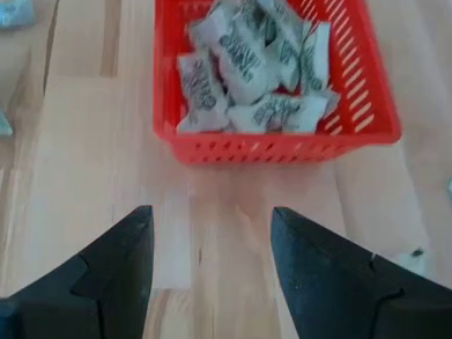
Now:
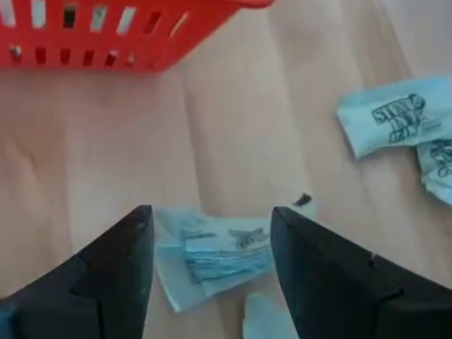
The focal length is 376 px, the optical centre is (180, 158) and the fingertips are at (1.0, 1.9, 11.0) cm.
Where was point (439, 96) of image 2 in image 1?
out of view
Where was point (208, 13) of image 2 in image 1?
[353, 143]
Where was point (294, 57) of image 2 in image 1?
[414, 147]
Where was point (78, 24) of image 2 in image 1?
[274, 148]
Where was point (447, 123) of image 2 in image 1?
out of view
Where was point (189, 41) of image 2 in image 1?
[341, 151]
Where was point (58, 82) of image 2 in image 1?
[259, 170]
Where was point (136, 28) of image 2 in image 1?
[306, 148]
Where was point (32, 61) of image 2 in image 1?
[251, 161]
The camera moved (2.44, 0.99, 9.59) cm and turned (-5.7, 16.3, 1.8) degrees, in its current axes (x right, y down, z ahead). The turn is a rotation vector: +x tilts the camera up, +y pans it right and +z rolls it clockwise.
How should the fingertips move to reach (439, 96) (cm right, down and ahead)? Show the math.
Same point in image 1: out of view, so can't triangulate
Depth by eye ≈ 17.2 cm
Right of the camera ≈ 12.1 cm
Down from the camera ≈ -2.9 cm
Offset = (right, down, depth) - fingertips = (12.1, -2.9, 17.2) - (1.0, 1.9, 11.0) = (11.1, -4.8, 6.2) cm
Between the fingers? no
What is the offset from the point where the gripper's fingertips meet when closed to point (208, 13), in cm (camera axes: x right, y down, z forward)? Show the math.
Same point in image 1: (353, 143)
Lens distortion: small
With the camera's turn undone = (353, 143) rotated by (5.7, -16.3, -1.8) degrees = (235, 104)
Parallax in y = 104 - 13 = 91 px
Pixels from centre = 104 - 158 = -54 px
Depth = (focal length · move down - pixels from centre · move ahead) / parallax = (376 · 0.99 - (-54) · 9.59) / 91 = (372.24 - (-517.86)) / 91 = 890.1 / 91 = 9.8 cm
Right of the camera = (x - centre x) · depth / focal length = (208 - 180) · 9.8 / 376 = 0.7 cm
Down from the camera = (y - centre y) · depth / focal length = (13 - 158) · 9.8 / 376 = -3.8 cm
Offset = (right, down, depth) - fingertips = (0.7, -3.8, 9.8) - (1.0, 1.9, 11.0) = (-0.3, -5.7, -1.2) cm
Between the fingers? no
